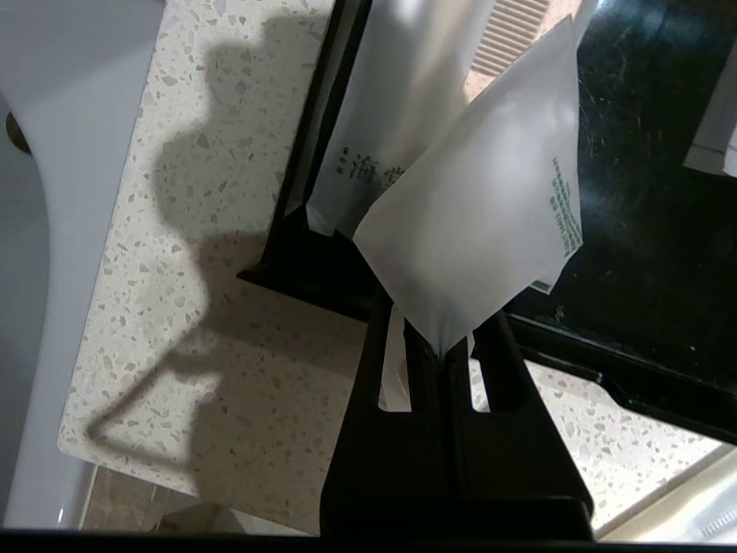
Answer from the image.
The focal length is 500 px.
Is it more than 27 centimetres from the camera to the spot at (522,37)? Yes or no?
No
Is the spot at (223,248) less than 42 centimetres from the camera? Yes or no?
Yes
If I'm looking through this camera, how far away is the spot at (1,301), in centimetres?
82.0 centimetres
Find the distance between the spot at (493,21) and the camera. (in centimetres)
16.6 centimetres
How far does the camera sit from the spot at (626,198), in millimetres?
180 millimetres
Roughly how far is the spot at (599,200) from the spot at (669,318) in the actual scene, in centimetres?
5.5 centimetres
